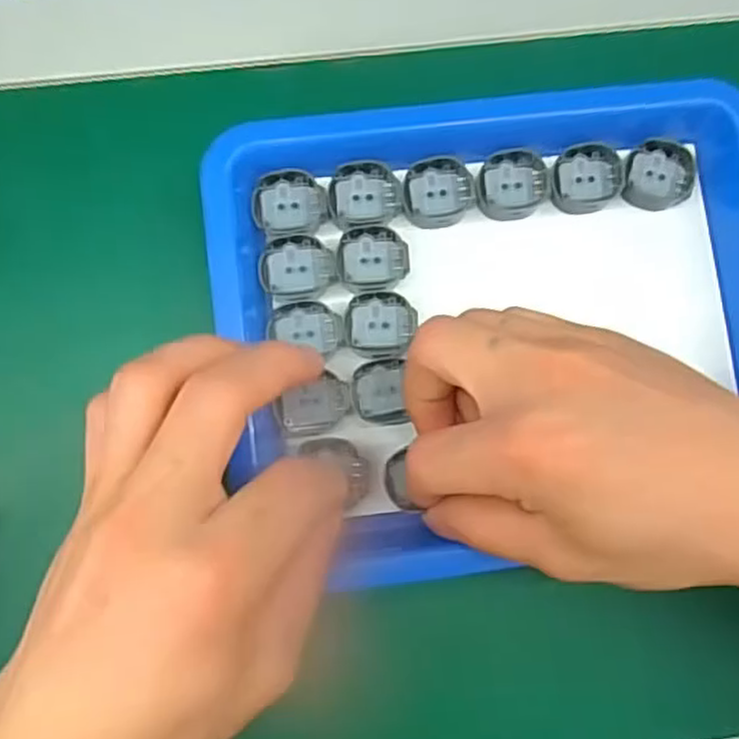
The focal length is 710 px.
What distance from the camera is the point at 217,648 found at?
181 millimetres

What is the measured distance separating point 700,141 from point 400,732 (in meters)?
0.267

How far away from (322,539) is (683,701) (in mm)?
162

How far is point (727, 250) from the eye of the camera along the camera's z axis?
0.928 feet

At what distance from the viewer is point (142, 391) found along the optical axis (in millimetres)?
204

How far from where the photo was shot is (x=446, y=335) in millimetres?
228

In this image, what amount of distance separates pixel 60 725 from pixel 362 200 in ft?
0.661

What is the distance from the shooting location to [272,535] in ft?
0.640

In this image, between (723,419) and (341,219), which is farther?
(341,219)

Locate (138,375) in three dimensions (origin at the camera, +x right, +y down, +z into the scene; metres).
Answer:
(-0.067, 0.002, 0.206)

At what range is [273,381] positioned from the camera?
217mm

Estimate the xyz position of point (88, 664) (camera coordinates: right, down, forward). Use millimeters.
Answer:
(-72, 76, 183)

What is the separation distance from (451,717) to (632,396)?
161 millimetres

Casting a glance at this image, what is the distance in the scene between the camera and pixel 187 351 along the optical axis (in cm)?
21.7

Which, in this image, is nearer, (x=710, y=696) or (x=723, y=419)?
(x=723, y=419)

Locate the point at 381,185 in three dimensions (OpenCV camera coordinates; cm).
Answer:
(0.5, -7.3, 28.3)

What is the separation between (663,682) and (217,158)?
0.263 m

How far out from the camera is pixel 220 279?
0.261 metres

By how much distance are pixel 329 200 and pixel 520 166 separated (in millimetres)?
78

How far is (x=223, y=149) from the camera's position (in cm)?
26.7

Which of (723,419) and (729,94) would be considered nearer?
(723,419)
